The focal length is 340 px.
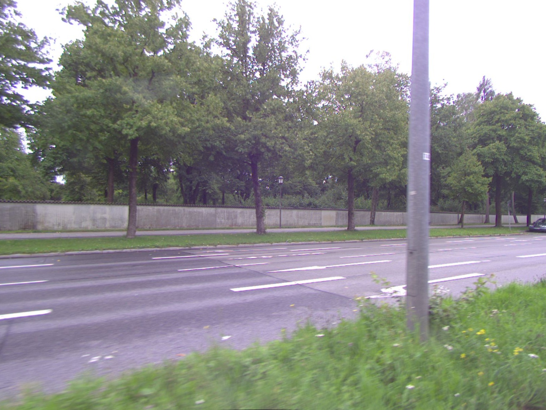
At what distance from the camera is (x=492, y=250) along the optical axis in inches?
537

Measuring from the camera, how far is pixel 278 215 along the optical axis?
3501 cm

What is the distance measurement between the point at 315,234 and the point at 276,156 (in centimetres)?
608

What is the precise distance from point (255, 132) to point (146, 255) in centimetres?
750

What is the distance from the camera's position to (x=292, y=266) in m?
9.06

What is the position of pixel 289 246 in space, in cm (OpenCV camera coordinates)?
(74, 179, 1508)

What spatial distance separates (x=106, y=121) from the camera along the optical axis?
13.4m

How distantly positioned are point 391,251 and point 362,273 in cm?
548

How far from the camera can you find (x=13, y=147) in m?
46.7

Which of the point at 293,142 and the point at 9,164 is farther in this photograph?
the point at 9,164

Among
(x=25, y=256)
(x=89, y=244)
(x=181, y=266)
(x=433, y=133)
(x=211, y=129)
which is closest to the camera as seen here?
(x=181, y=266)

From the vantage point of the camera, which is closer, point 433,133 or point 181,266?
point 181,266

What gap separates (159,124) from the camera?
12.8m

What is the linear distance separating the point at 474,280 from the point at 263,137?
10.8 m

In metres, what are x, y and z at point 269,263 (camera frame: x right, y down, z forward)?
(-0.10, 1.64, 9.72)

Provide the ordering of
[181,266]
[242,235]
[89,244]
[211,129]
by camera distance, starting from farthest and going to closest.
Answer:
[242,235], [211,129], [89,244], [181,266]

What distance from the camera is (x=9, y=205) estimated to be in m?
22.5

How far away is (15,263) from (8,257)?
143cm

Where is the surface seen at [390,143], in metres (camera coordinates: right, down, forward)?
(7.72, -3.88, 22.44)

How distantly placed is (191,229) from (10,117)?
36.2ft

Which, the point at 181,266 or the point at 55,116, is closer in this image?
the point at 181,266

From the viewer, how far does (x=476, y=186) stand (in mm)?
32933

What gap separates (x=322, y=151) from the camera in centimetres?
2392
